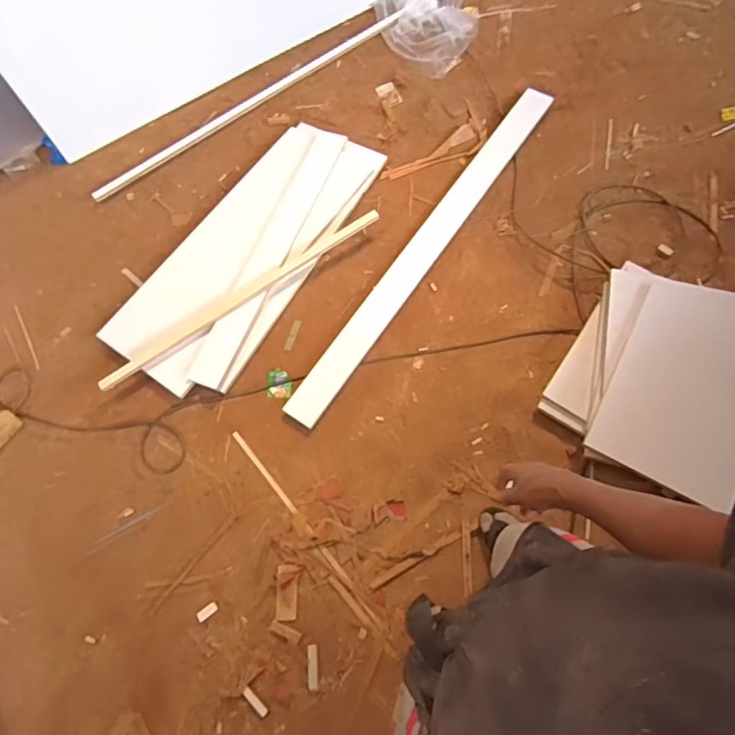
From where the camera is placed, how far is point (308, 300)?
1551 millimetres

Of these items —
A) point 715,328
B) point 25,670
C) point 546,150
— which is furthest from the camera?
point 546,150

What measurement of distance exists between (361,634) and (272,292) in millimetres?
970

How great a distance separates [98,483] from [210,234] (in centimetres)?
83.4

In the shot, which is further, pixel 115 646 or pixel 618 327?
pixel 618 327

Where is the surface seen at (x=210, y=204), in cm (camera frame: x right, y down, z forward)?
(-53.3, -55.5, 172.5)

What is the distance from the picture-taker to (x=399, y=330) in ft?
4.919

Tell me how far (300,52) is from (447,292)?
119.1cm

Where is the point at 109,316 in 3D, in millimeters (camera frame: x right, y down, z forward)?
(-824, -163, 1619)

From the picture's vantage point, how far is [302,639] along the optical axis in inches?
48.68

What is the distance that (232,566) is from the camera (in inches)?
51.99

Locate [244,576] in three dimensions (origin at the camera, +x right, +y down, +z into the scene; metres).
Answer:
(-0.317, 0.538, 1.306)

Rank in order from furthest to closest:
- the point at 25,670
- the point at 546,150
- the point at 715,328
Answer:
the point at 546,150, the point at 715,328, the point at 25,670

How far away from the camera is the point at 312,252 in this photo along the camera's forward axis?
1586 millimetres

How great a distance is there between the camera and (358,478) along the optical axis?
1370 millimetres

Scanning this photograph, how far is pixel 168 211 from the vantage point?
171.4 cm

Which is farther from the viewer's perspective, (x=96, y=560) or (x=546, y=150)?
(x=546, y=150)

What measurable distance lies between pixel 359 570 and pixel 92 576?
27.45 inches

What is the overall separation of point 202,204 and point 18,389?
0.812 metres

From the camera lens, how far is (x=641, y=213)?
163.7 cm

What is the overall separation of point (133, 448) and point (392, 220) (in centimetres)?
104.3

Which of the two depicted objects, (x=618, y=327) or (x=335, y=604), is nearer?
(x=335, y=604)

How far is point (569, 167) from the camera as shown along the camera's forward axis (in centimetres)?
171.3
